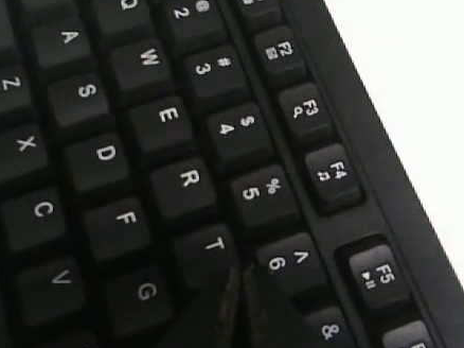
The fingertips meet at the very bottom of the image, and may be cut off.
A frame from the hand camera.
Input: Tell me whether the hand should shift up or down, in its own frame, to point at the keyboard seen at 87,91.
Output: Up.
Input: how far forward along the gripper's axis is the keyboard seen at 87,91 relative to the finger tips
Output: 4.2 centimetres.
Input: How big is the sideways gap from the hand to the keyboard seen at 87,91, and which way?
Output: 4.1 centimetres to the left.
